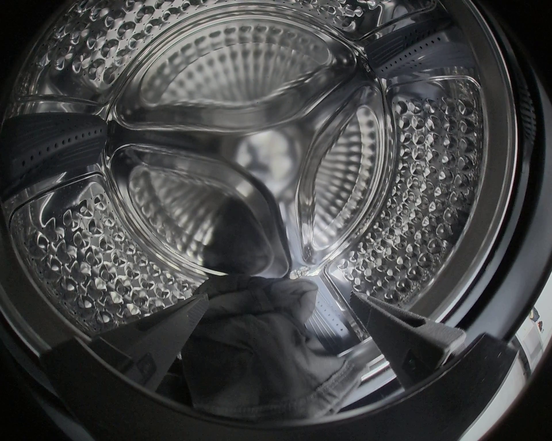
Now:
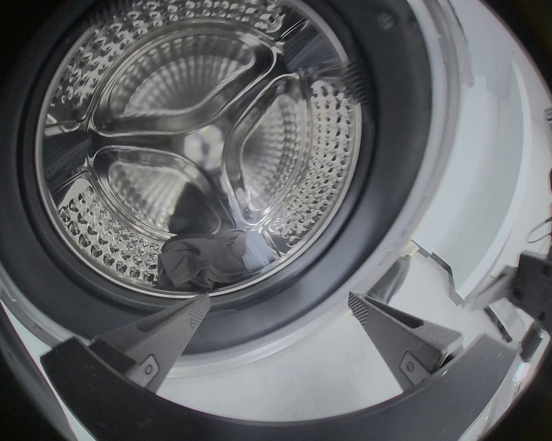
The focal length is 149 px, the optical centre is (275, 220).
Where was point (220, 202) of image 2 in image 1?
[277, 233]
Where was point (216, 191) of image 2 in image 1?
[275, 219]
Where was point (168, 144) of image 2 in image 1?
[214, 150]
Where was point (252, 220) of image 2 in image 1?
[312, 261]
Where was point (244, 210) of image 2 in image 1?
[305, 248]
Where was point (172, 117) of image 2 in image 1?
[227, 111]
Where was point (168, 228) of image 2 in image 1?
[201, 261]
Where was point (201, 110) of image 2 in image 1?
[270, 106]
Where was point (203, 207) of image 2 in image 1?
[252, 239]
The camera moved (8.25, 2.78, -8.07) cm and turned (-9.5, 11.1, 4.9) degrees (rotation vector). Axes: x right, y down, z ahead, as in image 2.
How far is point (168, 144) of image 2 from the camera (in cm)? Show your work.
Same point in image 1: (214, 150)
Lens distortion: too large to triangulate
Depth ≈ 22.1 cm
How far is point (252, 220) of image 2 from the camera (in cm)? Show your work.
Same point in image 1: (312, 261)
Lens distortion: small
With the camera's turn undone = (312, 261) rotated by (9.5, -11.1, -4.9) degrees = (284, 233)
Parallax in x = 284 − 252 = 32 px
Pixels from centre = 284 − 275 = 9 px
Depth = (focal length × move right − pixels from centre × move ahead) / parallax = (149 × 8.25 − 9 × (-8.07)) / 32 = (1229.25 − (-72.63)) / 32 = 1301.88 / 32 = 40.7 cm
